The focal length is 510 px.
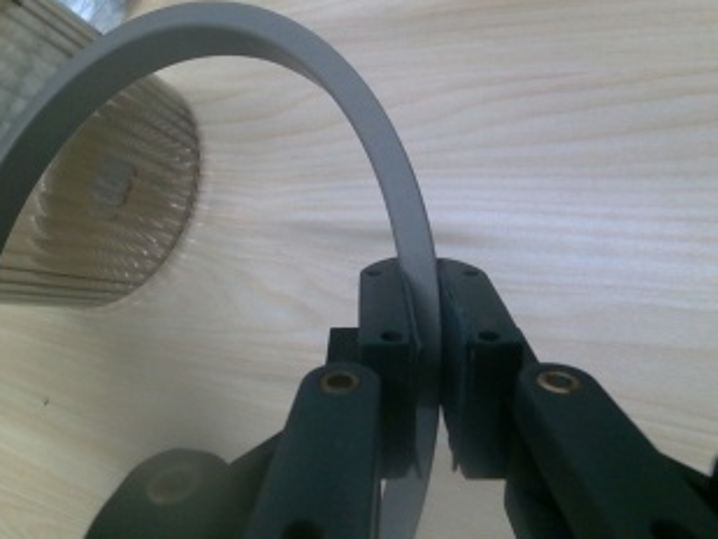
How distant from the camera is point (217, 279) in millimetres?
309

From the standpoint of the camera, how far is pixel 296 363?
275 mm

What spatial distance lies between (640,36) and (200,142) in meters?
0.26

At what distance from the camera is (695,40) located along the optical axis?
0.712 ft

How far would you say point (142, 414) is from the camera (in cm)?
31.5

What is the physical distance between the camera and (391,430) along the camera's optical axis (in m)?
0.08

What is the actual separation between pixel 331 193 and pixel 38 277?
0.17 metres

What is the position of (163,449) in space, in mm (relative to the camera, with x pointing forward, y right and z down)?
(306, -117, 108)

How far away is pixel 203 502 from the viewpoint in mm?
54

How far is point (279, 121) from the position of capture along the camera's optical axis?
310mm

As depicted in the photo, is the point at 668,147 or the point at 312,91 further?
the point at 312,91

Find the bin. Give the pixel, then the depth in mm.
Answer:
(112, 191), 293 mm

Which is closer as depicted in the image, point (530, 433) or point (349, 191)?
point (530, 433)

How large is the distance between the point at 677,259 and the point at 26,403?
41.2cm

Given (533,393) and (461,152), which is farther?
(461,152)

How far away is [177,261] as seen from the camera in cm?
32.6

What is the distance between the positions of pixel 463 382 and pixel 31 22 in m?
0.27

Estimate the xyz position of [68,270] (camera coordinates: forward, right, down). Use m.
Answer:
(0.298, -0.169, 0.001)

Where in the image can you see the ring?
(231, 61)
